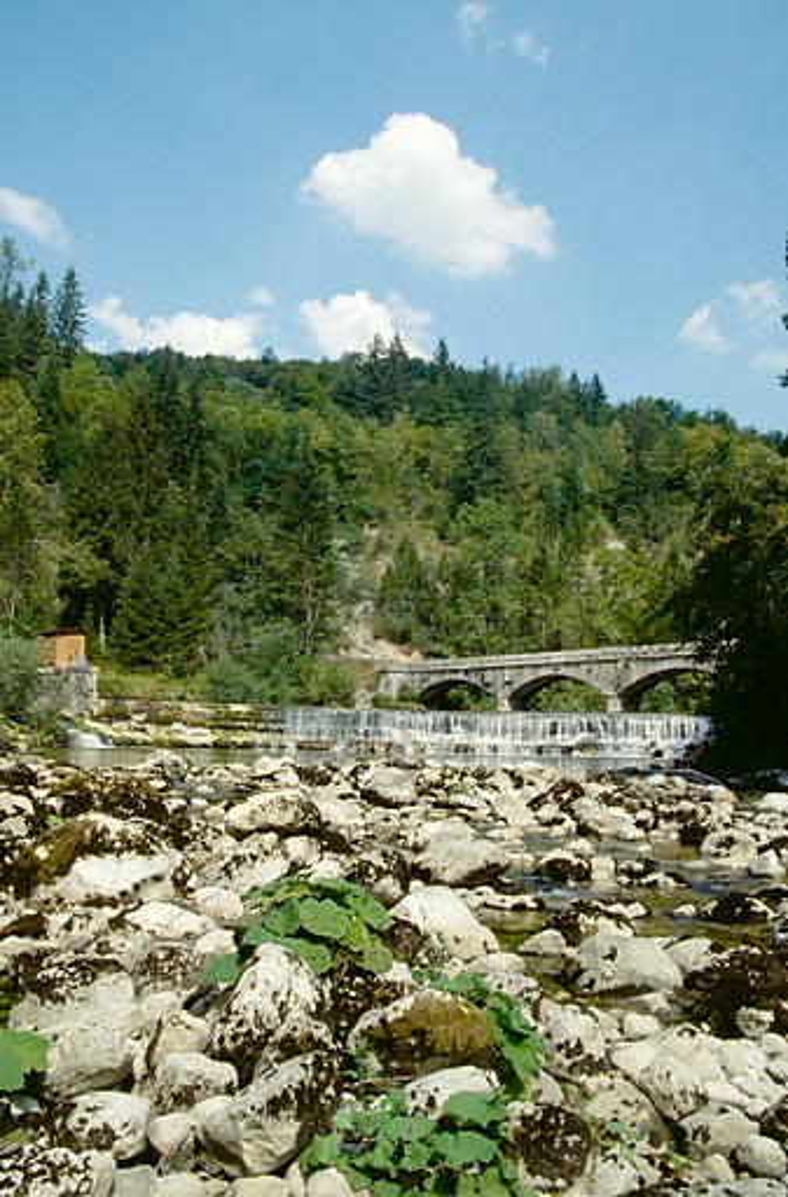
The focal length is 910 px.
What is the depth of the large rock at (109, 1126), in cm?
372.1
